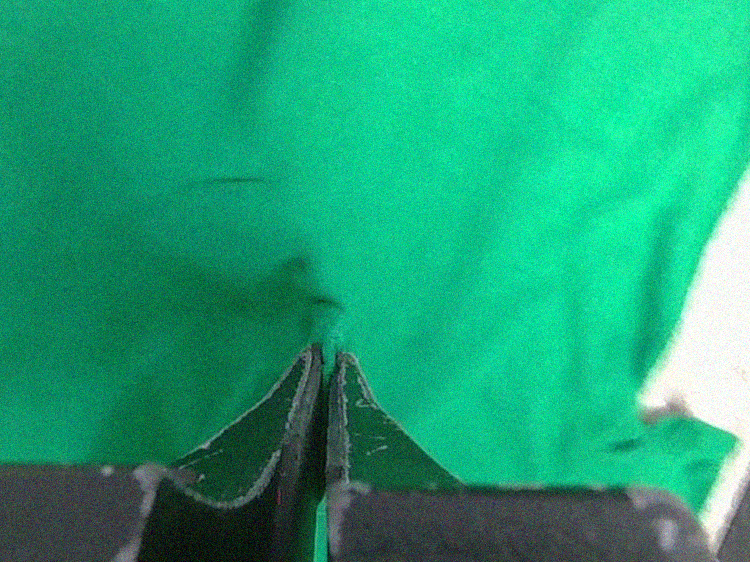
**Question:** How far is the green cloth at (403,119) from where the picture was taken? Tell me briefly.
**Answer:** Looks like 201mm.

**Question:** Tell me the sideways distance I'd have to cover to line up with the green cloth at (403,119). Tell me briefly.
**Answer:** About 21mm right.

